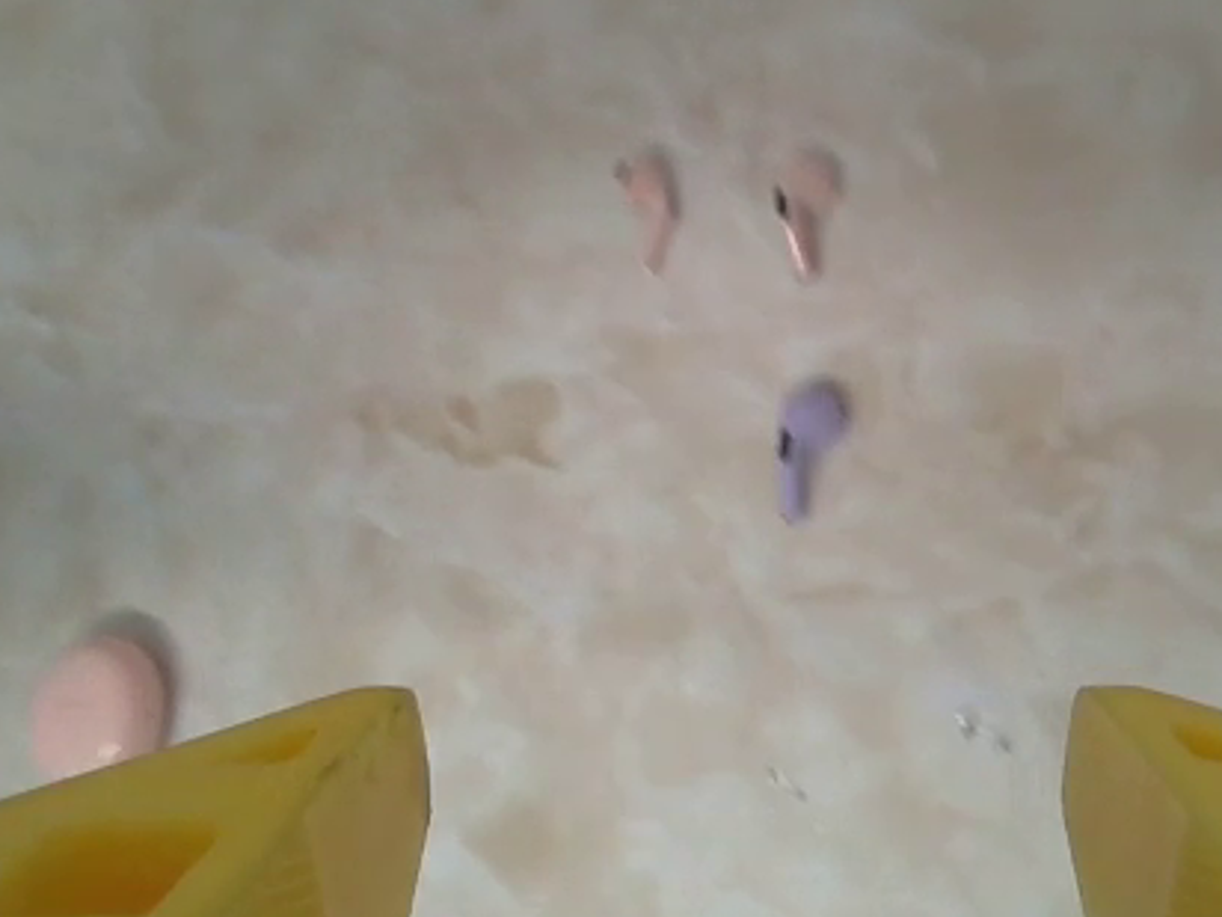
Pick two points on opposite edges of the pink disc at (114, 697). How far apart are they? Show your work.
True size: about 4.4 cm
Edges: (34, 720), (166, 684)
Size in the image = sqrt((166 - 34)^2 + (720 - 684)^2) = 137 px
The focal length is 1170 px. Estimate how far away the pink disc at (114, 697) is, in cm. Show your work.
Depth = focal length * true size / size in the image = 1170 * 4.4 / 137 = 37.6 cm
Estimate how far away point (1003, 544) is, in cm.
28.0
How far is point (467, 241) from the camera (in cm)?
37.1
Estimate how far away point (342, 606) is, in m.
0.35
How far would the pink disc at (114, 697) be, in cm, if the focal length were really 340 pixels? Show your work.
Depth = focal length * true size / size in the image = 340 * 4.4 / 137 = 10.9 cm
